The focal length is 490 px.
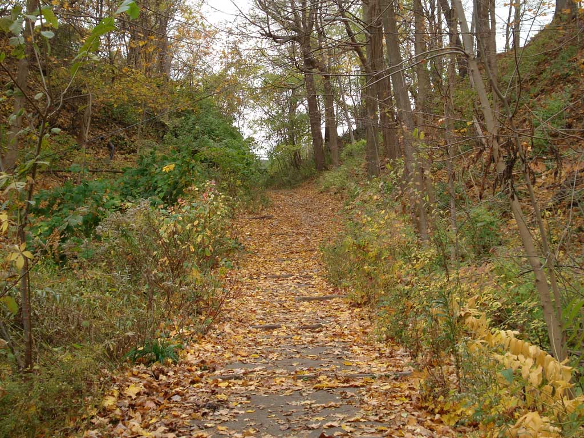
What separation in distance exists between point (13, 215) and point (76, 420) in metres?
1.63

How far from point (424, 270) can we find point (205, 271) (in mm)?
3488

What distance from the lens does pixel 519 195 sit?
33.2ft

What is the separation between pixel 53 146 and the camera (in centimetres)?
1447

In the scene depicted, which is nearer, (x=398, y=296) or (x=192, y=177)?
(x=398, y=296)

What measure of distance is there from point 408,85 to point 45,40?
40.1 ft

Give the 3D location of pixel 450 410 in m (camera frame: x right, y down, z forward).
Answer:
(1.29, 1.56, 4.01)

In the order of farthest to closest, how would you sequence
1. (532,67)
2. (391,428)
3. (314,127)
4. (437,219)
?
(314,127) > (532,67) > (437,219) > (391,428)

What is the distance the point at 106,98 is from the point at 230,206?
4991 millimetres

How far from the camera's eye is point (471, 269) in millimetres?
5770

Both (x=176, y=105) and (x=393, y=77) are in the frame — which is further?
(x=176, y=105)

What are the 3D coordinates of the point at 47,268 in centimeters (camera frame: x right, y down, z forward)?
(-373, 76, 750)

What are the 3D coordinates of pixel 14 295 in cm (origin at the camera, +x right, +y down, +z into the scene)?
(-271, 74, 481)

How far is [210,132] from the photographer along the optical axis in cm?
2100

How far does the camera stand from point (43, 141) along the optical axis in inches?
142

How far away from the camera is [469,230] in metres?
9.19

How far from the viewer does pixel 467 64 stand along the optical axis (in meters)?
4.26

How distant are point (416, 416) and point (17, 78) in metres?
10.2

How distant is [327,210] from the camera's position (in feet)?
64.0

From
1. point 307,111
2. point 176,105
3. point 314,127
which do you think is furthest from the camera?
point 307,111

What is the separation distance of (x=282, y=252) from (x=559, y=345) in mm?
10039

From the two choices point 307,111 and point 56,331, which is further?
point 307,111

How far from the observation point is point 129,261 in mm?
7168
